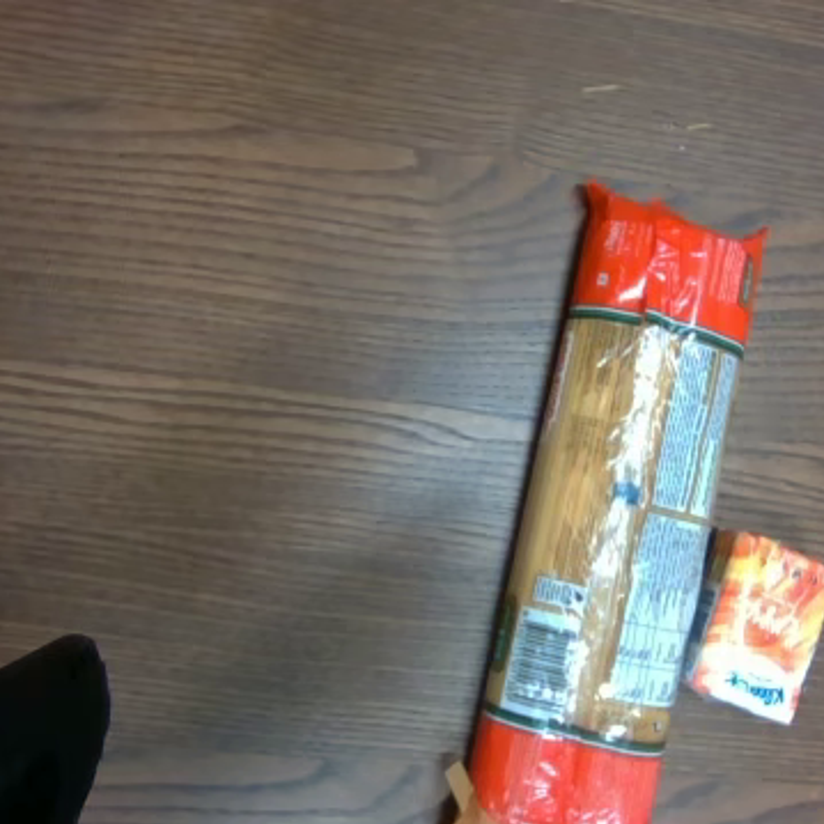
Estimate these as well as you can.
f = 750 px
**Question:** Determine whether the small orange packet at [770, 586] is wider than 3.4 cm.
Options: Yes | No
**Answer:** Yes

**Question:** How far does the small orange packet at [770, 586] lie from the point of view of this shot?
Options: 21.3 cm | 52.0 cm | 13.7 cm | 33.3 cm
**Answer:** 33.3 cm

